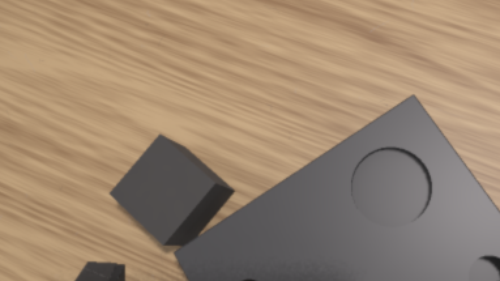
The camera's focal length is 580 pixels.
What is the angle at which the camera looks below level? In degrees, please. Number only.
73

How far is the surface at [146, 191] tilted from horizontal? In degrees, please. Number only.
0

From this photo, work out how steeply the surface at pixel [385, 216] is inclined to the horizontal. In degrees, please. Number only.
0

